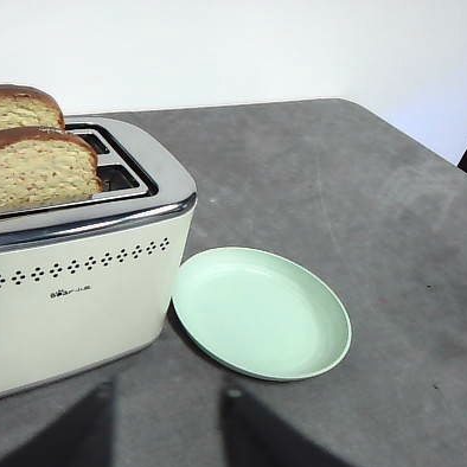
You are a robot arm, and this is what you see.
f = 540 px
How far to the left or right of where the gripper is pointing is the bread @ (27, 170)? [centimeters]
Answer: Left by 9.6 centimetres
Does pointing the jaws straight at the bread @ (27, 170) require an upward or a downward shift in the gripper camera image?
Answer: Up
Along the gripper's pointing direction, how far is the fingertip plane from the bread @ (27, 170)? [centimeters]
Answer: 26.2 centimetres
